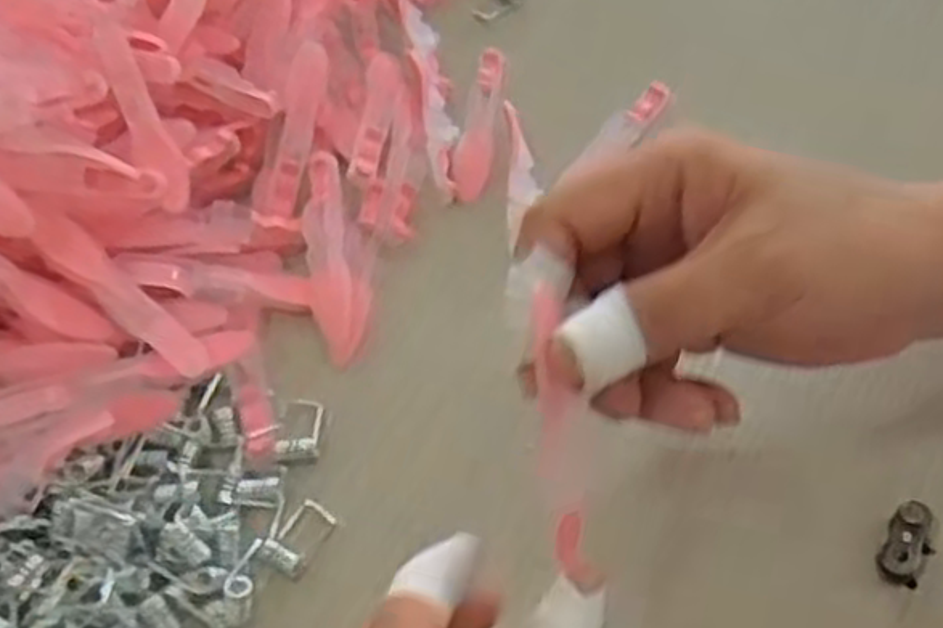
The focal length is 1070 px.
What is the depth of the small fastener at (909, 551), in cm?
32.8
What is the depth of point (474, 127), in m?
0.44
